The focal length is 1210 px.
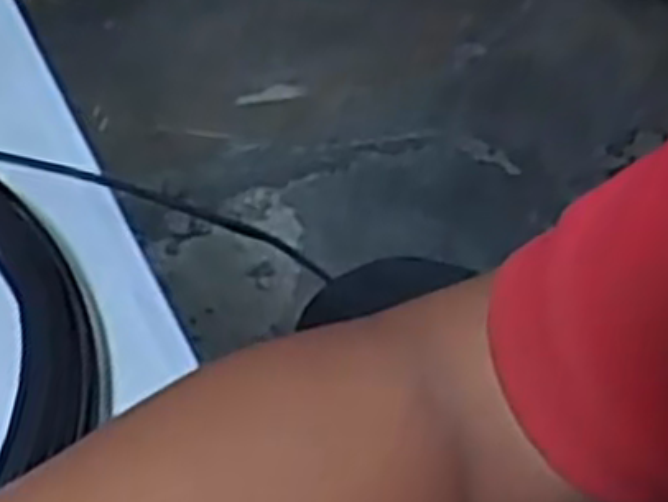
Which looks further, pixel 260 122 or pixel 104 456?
pixel 260 122

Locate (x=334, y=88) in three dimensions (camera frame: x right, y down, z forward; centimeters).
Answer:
(0.1, -21.0, 156.1)

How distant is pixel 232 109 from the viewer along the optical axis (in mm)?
1537

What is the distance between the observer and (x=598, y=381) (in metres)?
0.36

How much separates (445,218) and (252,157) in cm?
25.2

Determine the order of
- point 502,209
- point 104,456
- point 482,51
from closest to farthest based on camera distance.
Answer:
1. point 104,456
2. point 502,209
3. point 482,51

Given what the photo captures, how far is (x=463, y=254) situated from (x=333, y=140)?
236 mm

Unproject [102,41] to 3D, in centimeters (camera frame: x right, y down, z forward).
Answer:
(-29.8, -26.9, 156.6)

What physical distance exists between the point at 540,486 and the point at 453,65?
48.65 inches

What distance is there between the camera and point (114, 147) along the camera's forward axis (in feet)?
4.81

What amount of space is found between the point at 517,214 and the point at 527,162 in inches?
3.27

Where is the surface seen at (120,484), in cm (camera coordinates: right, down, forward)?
(-6.0, 6.6, 34.7)

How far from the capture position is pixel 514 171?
1.46 metres

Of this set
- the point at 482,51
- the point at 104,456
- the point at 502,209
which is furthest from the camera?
the point at 482,51

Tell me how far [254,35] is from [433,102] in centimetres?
25.7

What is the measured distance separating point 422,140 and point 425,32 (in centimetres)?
19.9

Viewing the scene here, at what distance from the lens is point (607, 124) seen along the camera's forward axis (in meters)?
1.50

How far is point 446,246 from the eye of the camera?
139.8 cm

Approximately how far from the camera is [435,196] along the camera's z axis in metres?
1.45

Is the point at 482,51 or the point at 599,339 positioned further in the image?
the point at 482,51

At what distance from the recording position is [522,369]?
380 millimetres

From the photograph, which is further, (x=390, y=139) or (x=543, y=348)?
(x=390, y=139)

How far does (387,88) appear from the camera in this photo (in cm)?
156.2
